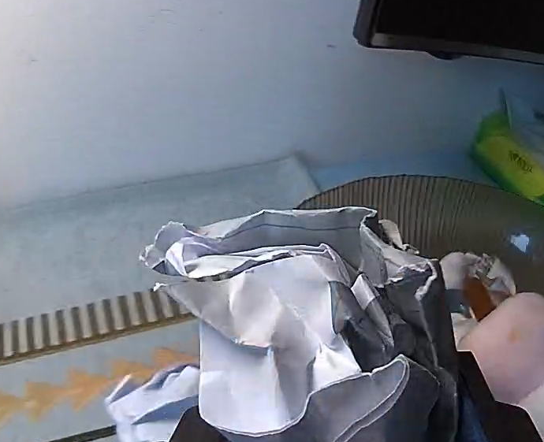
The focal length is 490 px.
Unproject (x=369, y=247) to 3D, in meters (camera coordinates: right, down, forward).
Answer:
(0.021, 0.006, 0.105)

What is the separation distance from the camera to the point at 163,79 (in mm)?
326

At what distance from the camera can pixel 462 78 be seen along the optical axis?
423mm

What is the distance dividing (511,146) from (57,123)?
0.398 metres

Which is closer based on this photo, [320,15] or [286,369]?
[286,369]

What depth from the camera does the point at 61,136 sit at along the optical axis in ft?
1.051

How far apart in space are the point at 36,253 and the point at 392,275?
289mm

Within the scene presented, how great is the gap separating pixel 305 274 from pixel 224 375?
25 millimetres

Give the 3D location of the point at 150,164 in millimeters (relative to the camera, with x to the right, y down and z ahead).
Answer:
(-94, -43, 364)

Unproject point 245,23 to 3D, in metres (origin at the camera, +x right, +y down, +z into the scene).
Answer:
(-0.022, -0.138, 0.320)

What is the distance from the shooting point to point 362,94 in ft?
1.299

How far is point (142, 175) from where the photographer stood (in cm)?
36.8

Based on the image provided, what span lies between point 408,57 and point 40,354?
358 mm

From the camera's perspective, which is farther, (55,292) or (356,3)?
(356,3)

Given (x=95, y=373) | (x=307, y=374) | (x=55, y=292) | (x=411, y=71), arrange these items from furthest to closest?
(x=411, y=71), (x=55, y=292), (x=95, y=373), (x=307, y=374)

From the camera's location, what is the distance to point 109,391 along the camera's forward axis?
0.246 m

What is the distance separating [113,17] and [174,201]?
147 mm

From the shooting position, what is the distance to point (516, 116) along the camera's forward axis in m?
0.446

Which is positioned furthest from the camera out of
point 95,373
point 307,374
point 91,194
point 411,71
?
point 411,71

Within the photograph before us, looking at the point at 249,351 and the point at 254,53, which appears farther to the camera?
the point at 254,53

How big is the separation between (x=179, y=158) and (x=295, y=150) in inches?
3.94

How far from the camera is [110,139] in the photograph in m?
0.338

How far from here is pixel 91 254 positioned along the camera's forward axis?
1.052 feet
